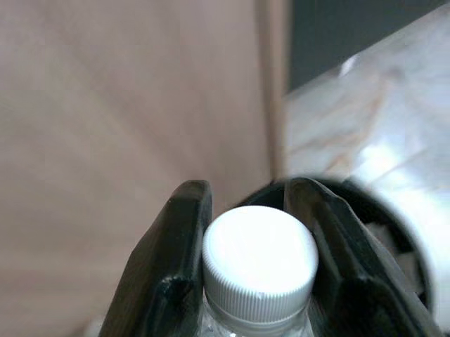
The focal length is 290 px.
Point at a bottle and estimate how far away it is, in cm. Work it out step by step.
Location: (260, 252)
Endpoints: (203, 270), (315, 274)
Span in pixels = √((315 - 203)² + (274 - 270)²) = 112 px
Actual span ≈ 2.5 cm
Depth = focal length · actual span / span in pixels = 290 · 2.5 / 112 = 6.5 cm
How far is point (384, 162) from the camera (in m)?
0.765
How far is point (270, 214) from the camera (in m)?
0.077
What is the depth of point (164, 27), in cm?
15.3
